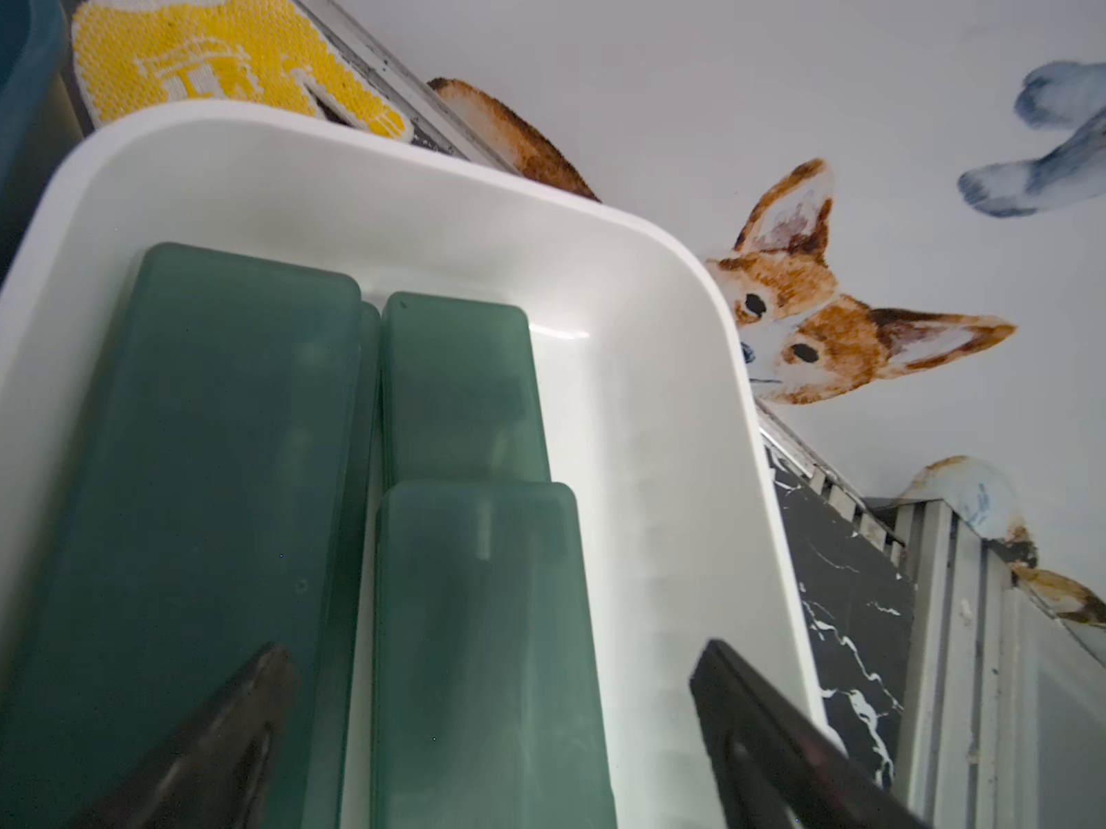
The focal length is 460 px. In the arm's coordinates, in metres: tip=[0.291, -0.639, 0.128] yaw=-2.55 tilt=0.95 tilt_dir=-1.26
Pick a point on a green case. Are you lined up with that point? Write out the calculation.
Green case: pixel (487, 692)
Going straight down, the gripper lands at: (443, 655)
Offset right in the image ~ 0.013 m
Offset up in the image ~ -0.009 m
Image right, in the arm's axes = (cos(yaw), sin(yaw)) = (cos(-2.55), sin(-2.55)) = (-0.830, -0.558)
Image up, in the arm's axes = (-sin(yaw), cos(yaw)) = (0.558, -0.830)
Move = offset right * image right + offset up * image up = 0.013 * (-0.830, -0.558) + (-0.009) * (0.558, -0.830) = (-0.016, 0.000) m
New position = tip + move = (0.291, -0.639) + (-0.016, 0.000) = (0.275, -0.639) m
Distance to move = sqrt((-0.016)**2 + 0.000**2) = 0.016 m
Lined up (within 0.02 m)? 0.016 < 0.02, so yes
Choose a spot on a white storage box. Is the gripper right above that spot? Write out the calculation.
White storage box: pixel (252, 179)
Going straight down, the gripper lands at: (443, 655)
Offset right in the image ~ -0.075 m
Offset up in the image ~ 0.137 m
Image right, in the arm's axes = (cos(yaw), sin(yaw)) = (cos(-2.55), sin(-2.55)) = (-0.830, -0.558)
Image up, in the arm's axes = (-sin(yaw), cos(yaw)) = (0.558, -0.830)
Move = offset right * image right + offset up * image up = -0.075 * (-0.830, -0.558) + 0.137 * (0.558, -0.830) = (0.139, -0.072) m
New position = tip + move = (0.291, -0.639) + (0.139, -0.072) = (0.430, -0.711) m
Distance to move = sqrt(0.139**2 + (-0.072)**2) = 0.157 m
Lined up (within 0.02 m)? 0.157 >= 0.02, so no
